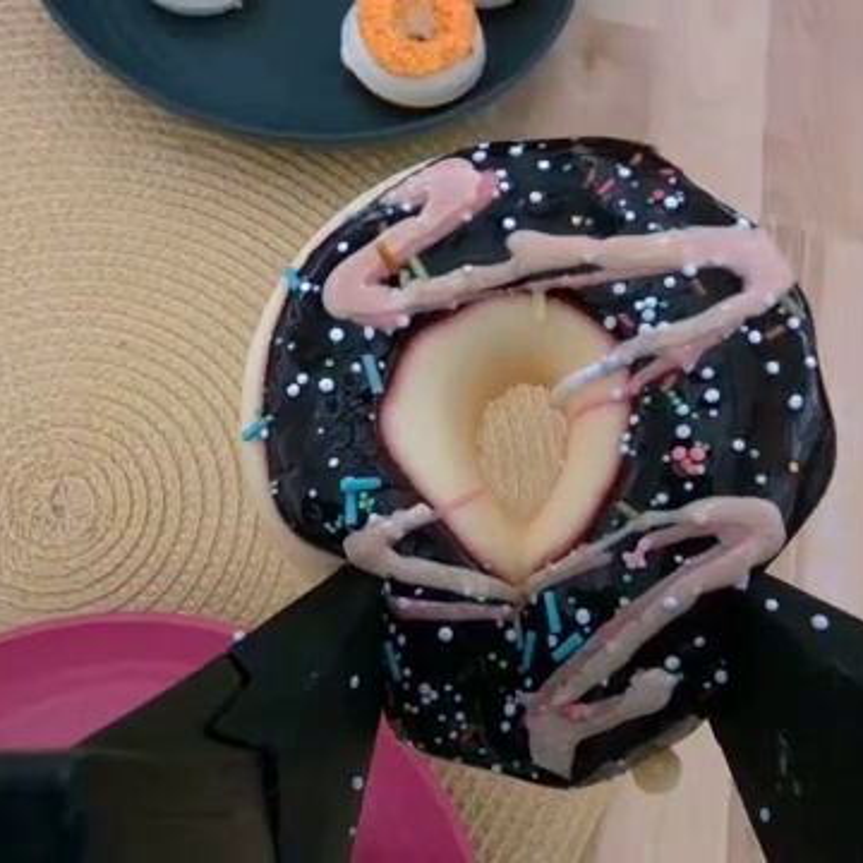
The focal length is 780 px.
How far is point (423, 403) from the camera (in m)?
0.095
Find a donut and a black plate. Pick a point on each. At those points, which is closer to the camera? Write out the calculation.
Donut: pixel (540, 264), depth ≈ 9.1 cm
Black plate: pixel (243, 70), depth ≈ 26.6 cm
Depths: 9.1 < 26.6
Closer to the camera: donut
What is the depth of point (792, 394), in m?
0.087
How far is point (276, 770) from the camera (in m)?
0.062
